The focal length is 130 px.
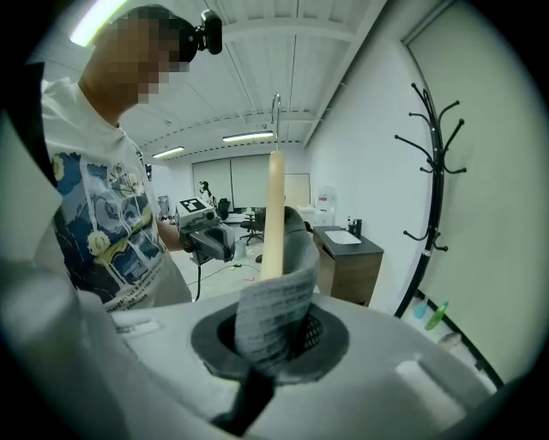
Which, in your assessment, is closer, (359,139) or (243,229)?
(359,139)

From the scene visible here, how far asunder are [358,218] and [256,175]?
4.042m

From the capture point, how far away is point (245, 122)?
232.8 cm

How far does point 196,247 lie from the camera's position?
0.249 meters

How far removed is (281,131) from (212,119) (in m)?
1.862

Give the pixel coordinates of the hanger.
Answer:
[274, 214]

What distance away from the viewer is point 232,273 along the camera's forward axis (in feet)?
6.208

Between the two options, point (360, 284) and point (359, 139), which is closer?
point (360, 284)

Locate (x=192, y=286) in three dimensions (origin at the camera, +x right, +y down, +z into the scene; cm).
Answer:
(-117.6, 95.4, 152.1)

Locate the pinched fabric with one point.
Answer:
[274, 314]

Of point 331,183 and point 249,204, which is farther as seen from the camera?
point 249,204

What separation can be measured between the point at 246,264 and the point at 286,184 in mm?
2903

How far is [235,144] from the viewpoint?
164.39 inches

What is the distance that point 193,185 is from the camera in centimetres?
480.4

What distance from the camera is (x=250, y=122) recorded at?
7.740 feet

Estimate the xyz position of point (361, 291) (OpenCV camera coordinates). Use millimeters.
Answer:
(787, 669, 971)

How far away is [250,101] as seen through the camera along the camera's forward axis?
5.942 ft

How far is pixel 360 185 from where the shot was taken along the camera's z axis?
1.285m

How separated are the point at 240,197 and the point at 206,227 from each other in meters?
4.873
